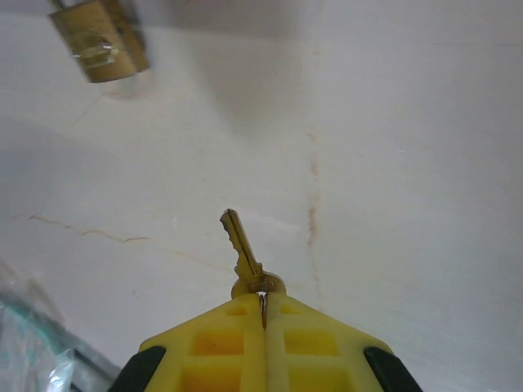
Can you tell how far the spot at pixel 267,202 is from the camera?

11.2cm

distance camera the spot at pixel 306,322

7.4cm

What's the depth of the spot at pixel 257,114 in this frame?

10.7cm

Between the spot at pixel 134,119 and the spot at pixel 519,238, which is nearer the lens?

the spot at pixel 519,238

